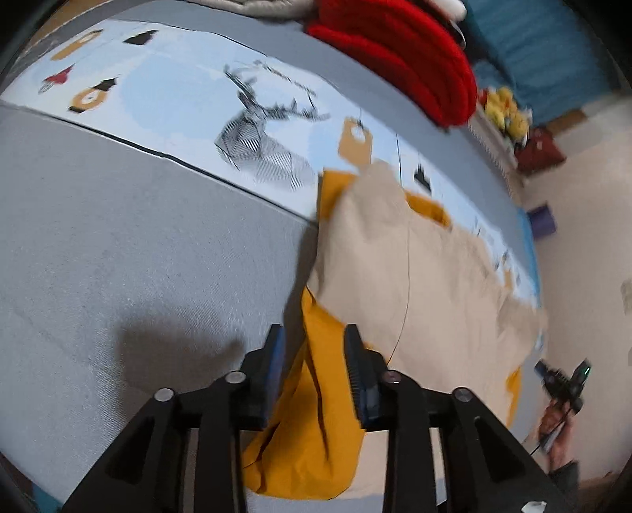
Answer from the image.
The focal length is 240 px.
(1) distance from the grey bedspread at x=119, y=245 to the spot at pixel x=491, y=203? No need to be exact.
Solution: 39 inches
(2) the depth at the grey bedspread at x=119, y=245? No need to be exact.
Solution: 6 inches
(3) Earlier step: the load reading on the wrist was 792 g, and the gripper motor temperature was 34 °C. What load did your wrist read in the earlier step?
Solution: Your wrist read a load of 792 g.
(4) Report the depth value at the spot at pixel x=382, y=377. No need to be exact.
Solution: 3 inches
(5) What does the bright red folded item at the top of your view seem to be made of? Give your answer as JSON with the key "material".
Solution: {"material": "soft fabric"}
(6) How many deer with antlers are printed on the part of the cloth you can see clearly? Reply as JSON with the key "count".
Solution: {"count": 1}
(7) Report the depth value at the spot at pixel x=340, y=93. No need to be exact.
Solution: 14 inches
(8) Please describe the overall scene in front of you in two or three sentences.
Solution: Your black gripper is open over a grey surface where a beige and mustard-yellow piece of clothing lies on a pale printed cloth. A red folded fabric item and a blue cloth are at the far end. On the right, a hand is holding a dark device near a light-coloured wall or floor.
